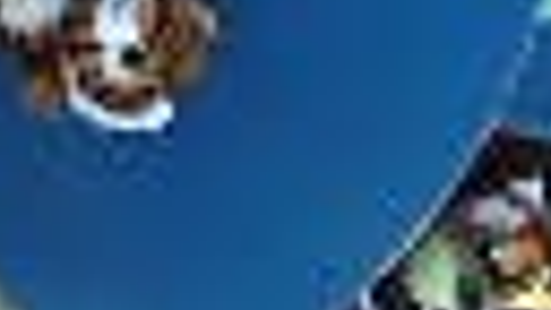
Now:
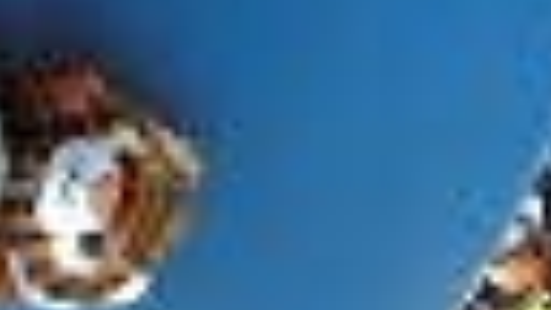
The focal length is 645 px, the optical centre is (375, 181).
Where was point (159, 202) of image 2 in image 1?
[183, 36]
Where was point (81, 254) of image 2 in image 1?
[123, 65]
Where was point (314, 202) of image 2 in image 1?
[311, 79]
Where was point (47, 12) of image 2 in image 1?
out of view
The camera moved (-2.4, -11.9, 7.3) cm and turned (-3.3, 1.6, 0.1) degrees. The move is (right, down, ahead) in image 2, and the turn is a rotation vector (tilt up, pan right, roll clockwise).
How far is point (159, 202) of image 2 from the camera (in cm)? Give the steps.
In image 1: (183, 36)
Lens distortion: too large to triangulate
Depth ≈ 29.6 cm
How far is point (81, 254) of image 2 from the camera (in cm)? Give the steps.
In image 1: (123, 65)
Lens distortion: too large to triangulate
Depth ≈ 27.3 cm
